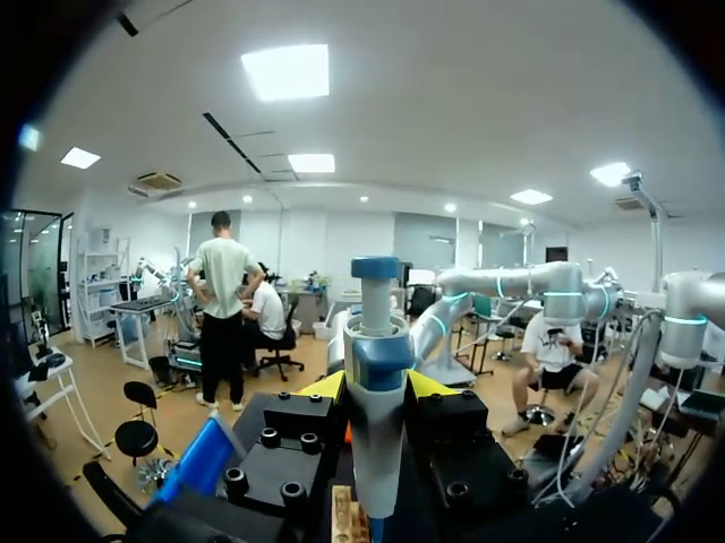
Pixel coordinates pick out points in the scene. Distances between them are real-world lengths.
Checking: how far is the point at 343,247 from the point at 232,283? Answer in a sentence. That's roughly 3.86 meters.
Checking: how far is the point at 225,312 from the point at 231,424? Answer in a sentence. That's roughly 0.93 meters.
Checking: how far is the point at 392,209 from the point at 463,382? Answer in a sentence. That's roughly 4.19 meters.
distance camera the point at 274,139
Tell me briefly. Estimated at 2.15 meters.
